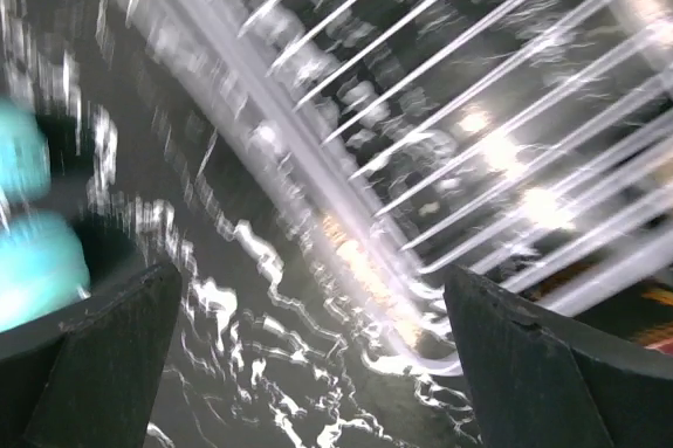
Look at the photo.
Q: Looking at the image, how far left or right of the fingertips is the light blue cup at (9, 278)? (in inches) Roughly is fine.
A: Left: 8 inches.
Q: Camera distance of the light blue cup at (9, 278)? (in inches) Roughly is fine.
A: About 11 inches.
